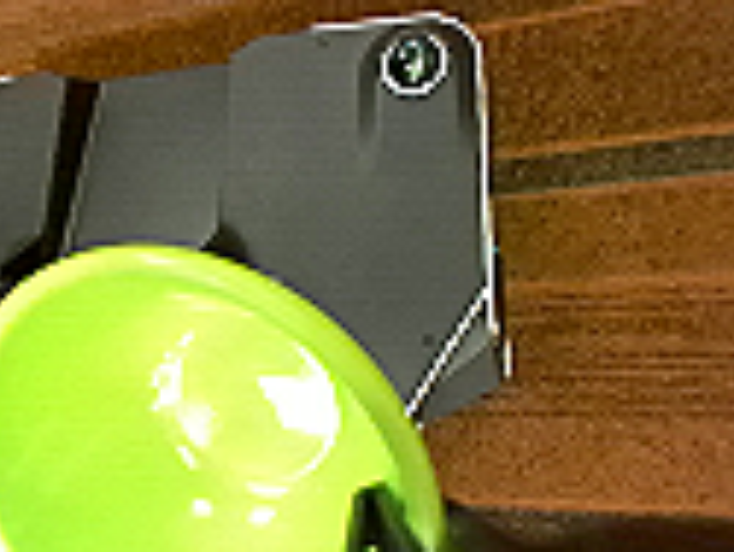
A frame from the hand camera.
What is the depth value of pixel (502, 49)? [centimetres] 71.7
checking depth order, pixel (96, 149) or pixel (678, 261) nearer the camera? pixel (96, 149)
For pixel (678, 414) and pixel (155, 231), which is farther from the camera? pixel (678, 414)
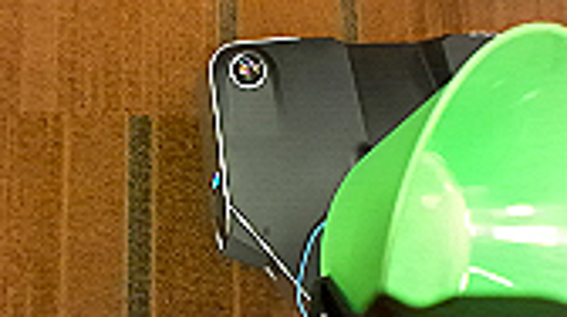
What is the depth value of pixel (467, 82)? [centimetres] 14.9
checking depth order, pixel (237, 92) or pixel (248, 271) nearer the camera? pixel (237, 92)
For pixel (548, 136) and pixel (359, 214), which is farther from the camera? pixel (548, 136)
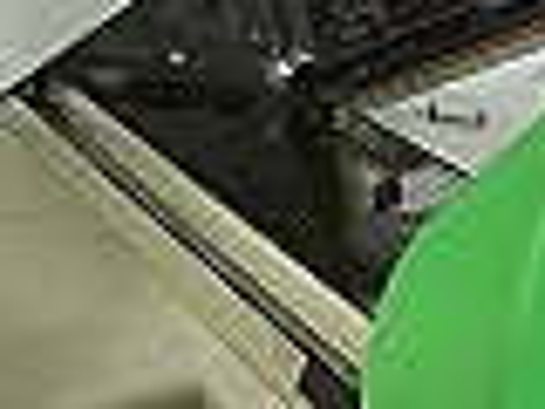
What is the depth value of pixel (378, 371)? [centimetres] 12.7
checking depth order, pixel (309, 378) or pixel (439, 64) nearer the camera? pixel (309, 378)
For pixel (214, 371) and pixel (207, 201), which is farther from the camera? pixel (214, 371)
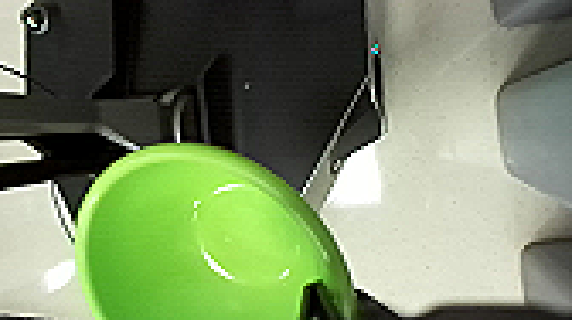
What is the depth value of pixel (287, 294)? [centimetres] 16.0
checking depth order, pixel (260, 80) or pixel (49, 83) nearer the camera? pixel (260, 80)
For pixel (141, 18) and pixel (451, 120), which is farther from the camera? pixel (451, 120)
